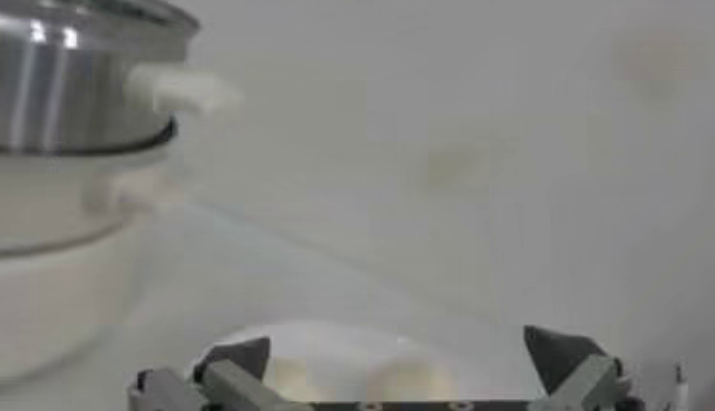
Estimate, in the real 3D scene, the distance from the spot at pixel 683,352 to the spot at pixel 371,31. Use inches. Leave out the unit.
18.2
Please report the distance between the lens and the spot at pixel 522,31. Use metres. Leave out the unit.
0.619
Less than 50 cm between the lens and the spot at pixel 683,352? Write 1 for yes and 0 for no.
0
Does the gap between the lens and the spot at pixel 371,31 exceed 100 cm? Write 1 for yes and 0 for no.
0
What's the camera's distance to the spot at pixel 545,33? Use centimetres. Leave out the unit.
61.4
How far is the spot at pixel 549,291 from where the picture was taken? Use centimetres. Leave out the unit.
65.5
